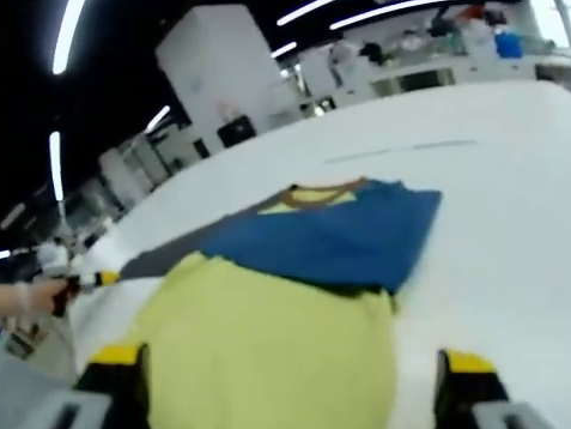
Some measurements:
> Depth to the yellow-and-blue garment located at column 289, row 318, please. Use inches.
7.6 inches
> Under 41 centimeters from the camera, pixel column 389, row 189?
yes
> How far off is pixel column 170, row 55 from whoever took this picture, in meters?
2.683 meters
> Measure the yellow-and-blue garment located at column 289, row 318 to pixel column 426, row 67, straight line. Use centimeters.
258.7 centimeters
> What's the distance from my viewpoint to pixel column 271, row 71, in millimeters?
3027 millimeters
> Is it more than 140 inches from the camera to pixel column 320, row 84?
no
